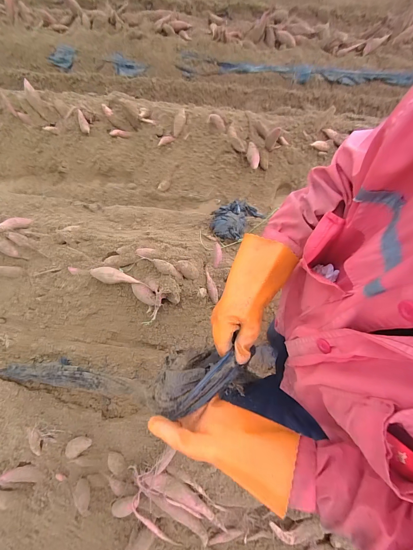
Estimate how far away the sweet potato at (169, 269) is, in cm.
119.5
